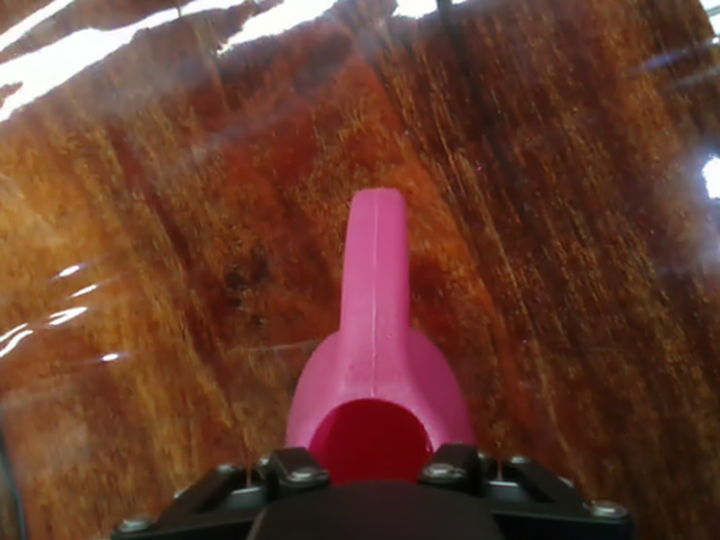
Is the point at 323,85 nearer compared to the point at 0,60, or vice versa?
the point at 323,85

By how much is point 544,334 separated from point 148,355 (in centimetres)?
26.6

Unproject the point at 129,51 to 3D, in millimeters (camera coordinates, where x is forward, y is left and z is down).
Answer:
(522, 166, -159)

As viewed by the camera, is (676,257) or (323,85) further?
(323,85)

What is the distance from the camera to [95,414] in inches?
19.58

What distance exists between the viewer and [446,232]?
467 millimetres

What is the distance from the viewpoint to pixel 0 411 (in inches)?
20.10

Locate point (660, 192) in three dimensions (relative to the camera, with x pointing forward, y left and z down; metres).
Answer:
(0.445, -0.191, -0.049)

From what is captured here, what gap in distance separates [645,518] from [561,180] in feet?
0.70

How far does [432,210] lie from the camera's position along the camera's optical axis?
1.543 ft

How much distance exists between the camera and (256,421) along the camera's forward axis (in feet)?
1.56

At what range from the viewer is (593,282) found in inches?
17.61

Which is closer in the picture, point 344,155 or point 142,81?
point 344,155

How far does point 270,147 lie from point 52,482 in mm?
273

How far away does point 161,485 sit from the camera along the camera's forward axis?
1.587ft

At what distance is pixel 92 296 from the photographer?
1.664 ft

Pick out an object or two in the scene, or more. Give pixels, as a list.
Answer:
- can (374, 394)

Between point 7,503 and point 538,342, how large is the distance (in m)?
0.38
